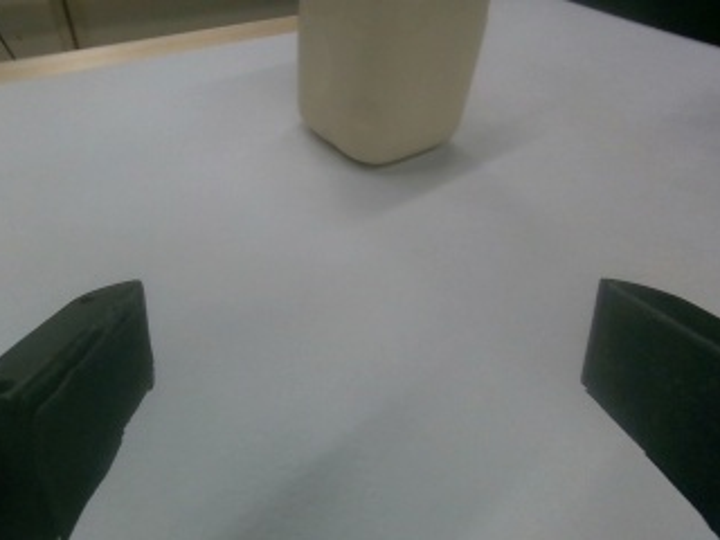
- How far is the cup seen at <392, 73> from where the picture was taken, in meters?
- 0.236 m
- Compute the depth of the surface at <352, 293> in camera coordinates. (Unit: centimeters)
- 20.9 cm
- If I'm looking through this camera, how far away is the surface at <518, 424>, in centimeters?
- 17.3 cm
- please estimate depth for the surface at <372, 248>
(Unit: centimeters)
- 23.1 cm
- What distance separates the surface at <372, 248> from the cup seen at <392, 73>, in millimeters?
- 85 mm
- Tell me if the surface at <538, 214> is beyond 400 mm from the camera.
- no
